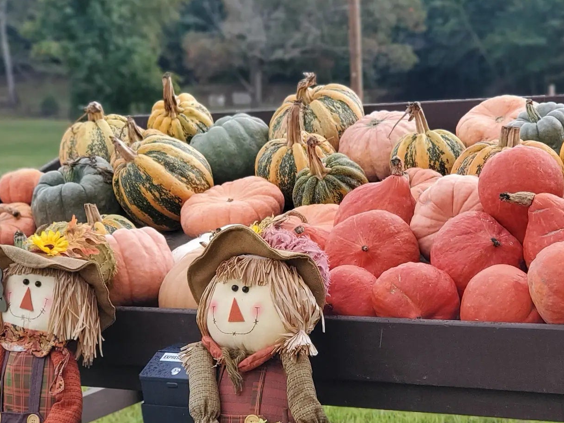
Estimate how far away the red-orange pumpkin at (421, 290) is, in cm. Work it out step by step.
Endpoints: (372, 289), (457, 292)
Physical size ≈ 21.6 cm
Size in the image = √((457 − 372)² + (292 − 289)²) = 85 px
Focal length ≈ 750 px
Distance from the camera = focal length × physical size ÷ size in the image = 750 × 21.6 ÷ 85 = 190.6 cm
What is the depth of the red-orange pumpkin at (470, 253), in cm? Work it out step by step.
Endpoints: (468, 211), (519, 268)
Physical size ≈ 20.2 cm
Size in the image = √((519 − 468)² + (268 − 211)²) = 76 px
Distance from the camera = focal length × physical size ÷ size in the image = 750 × 20.2 ÷ 76 = 199.3 cm
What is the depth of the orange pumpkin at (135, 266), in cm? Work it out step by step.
Endpoints: (142, 227), (142, 305)
Physical size ≈ 24.6 cm
Size in the image = 305 − 227 = 78 px
Distance from the camera = focal length × physical size ÷ size in the image = 750 × 24.6 ÷ 78 = 236.5 cm
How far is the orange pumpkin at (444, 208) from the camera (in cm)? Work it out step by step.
Endpoints: (413, 233), (477, 177)
Physical size ≈ 25.2 cm
Size in the image = √((477 − 413)² + (233 − 177)²) = 85 px
Distance from the camera = focal length × physical size ÷ size in the image = 750 × 25.2 ÷ 85 = 222.4 cm
